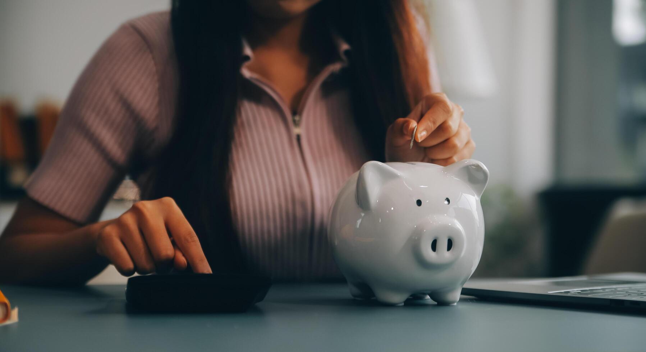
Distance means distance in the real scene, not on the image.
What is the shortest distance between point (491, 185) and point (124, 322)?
117 inches

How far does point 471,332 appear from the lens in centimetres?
38

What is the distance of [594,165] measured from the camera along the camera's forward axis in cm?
298

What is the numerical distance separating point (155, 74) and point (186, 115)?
10 centimetres

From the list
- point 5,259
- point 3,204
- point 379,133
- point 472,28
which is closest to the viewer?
point 5,259

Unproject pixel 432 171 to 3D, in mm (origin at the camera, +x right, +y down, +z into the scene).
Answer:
(95, -4, 487)

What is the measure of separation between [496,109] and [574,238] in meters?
0.87

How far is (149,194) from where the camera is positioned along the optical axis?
34.8 inches

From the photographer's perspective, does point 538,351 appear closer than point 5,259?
Yes

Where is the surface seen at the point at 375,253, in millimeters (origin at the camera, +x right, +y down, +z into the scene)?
(43, 64, 468)

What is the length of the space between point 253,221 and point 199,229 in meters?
0.08

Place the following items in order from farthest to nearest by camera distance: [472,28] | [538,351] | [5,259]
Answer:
[472,28] > [5,259] > [538,351]

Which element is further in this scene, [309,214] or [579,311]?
[309,214]

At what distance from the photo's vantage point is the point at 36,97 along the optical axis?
2682 millimetres

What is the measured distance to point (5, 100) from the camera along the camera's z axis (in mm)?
2627

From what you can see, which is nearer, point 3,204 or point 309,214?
point 309,214

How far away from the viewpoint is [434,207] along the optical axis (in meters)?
0.46

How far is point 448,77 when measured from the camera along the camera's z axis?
72.6 inches

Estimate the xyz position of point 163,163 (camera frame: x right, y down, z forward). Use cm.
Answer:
(-25, -2, 88)

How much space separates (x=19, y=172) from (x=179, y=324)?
2.60m

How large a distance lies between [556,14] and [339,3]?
8.49ft

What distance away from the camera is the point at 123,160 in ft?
2.94

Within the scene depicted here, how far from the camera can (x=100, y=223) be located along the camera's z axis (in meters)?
0.69
